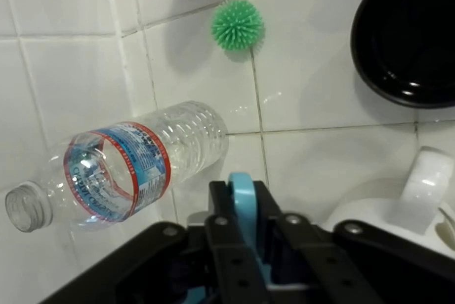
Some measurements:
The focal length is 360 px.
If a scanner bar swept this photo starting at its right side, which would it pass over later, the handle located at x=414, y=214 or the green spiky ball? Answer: the green spiky ball
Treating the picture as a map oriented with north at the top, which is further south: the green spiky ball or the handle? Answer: the handle
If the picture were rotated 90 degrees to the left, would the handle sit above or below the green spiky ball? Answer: above
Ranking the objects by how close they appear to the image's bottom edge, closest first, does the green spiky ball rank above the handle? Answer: no
